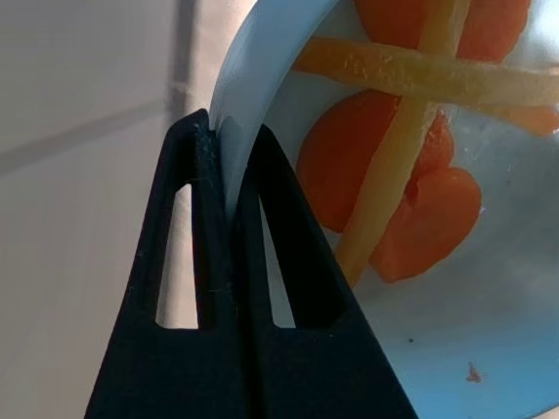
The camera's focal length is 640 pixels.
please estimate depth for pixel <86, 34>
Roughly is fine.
Approx. 0.44 m
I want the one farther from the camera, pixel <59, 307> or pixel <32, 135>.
Pixel <59, 307>
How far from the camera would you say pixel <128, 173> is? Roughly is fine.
Approx. 0.55 m
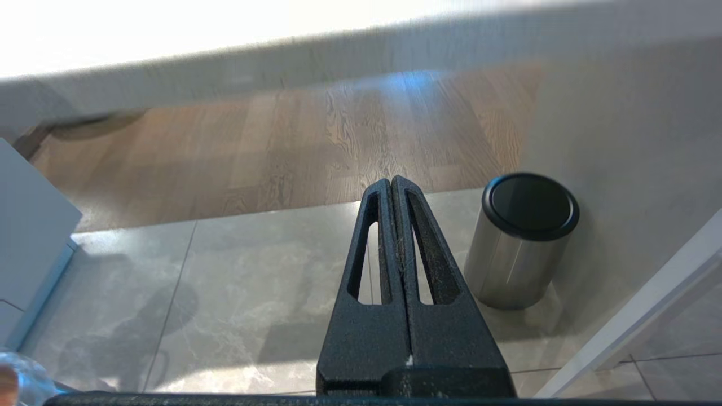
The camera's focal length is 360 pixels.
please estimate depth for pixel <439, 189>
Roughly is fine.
Approx. 1.27 m
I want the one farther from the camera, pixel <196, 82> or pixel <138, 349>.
Pixel <138, 349>
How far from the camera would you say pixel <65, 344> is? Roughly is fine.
Approx. 1.01 m
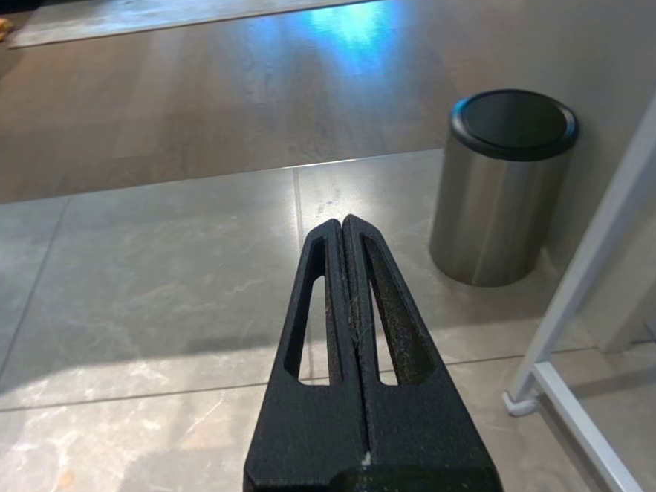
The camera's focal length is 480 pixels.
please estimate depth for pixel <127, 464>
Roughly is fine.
Approx. 0.76 m
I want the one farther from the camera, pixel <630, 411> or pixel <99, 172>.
Pixel <99, 172>
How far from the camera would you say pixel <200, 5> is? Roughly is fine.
Approx. 2.00 m
